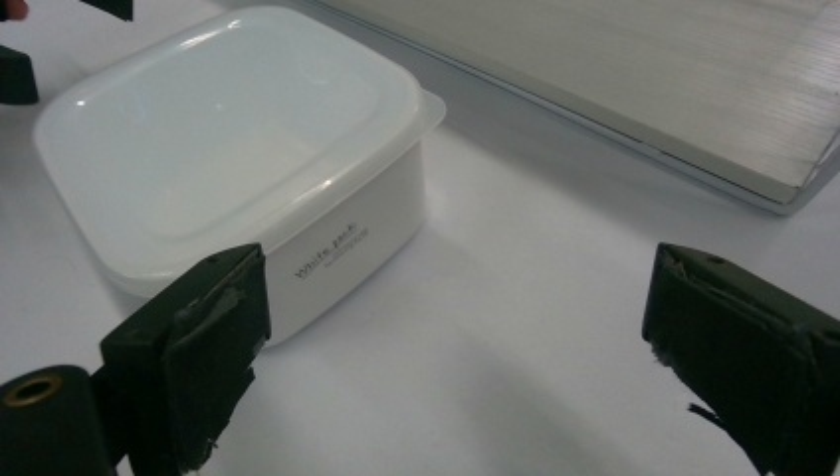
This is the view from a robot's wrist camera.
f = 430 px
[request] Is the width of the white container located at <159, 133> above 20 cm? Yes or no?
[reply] No
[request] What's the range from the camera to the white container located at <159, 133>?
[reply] ~154 mm
